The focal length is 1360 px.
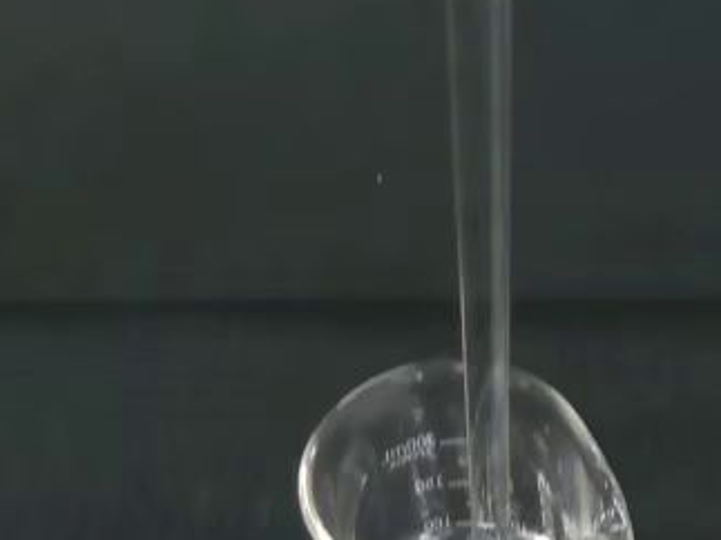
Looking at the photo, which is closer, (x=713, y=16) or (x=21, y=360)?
(x=21, y=360)

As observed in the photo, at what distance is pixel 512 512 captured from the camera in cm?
36.2

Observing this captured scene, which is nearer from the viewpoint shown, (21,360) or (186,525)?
(186,525)

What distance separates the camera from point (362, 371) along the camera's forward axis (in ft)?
1.560

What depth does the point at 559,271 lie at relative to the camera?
0.498 m

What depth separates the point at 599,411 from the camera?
447 mm

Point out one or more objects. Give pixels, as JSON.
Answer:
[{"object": "thin clear glass rod", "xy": [483, 143]}]

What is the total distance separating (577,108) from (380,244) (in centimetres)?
10.8

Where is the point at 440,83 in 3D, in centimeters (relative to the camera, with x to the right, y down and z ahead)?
(3.5, -8.1, 59.3)

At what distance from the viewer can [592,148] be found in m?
0.546

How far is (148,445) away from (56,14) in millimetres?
307

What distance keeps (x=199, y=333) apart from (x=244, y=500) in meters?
0.082

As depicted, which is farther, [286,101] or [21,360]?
[286,101]

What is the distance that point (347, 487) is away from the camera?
1.111 feet

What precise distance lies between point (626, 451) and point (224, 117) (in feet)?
0.826

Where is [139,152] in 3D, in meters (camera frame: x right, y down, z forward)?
(-0.096, -0.051, 0.590)

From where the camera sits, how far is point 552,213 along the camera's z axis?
521 mm

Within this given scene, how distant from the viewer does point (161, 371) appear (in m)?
0.489
